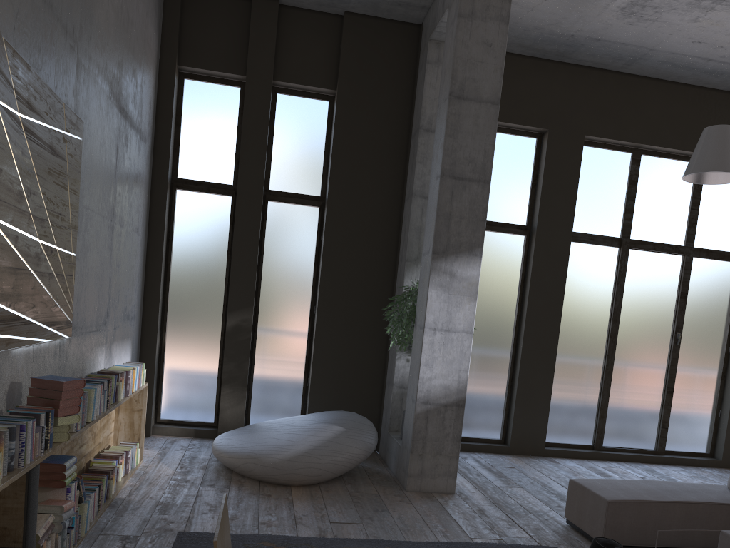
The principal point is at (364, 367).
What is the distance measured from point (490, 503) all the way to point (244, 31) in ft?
19.3

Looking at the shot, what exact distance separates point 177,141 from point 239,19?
5.06ft

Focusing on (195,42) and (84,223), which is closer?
(84,223)

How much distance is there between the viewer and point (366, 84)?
289 inches

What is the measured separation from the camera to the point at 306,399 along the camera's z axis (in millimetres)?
7900

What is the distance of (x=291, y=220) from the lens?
25.2 feet

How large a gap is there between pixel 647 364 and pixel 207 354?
19.8 ft

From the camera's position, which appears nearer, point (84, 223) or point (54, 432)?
point (54, 432)

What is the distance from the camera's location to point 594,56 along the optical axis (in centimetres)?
775

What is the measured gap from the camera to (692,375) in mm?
8968

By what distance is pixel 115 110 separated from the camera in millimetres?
5271

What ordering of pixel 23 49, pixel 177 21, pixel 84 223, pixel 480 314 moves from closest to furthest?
pixel 23 49, pixel 84 223, pixel 177 21, pixel 480 314

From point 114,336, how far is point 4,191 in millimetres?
3017

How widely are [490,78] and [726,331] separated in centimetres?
553

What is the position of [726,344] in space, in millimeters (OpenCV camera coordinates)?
(5178, -334, 8966)

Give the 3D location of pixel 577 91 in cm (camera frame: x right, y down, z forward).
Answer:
(274, -356, 805)

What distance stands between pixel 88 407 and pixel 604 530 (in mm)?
3976

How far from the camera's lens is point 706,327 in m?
8.92

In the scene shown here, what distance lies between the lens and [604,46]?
743 centimetres

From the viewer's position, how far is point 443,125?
5.94 meters

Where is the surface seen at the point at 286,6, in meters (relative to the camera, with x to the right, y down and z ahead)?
(-0.90, -4.17, 7.21)

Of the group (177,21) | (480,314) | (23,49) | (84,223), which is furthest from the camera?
(480,314)

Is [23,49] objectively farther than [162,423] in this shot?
No
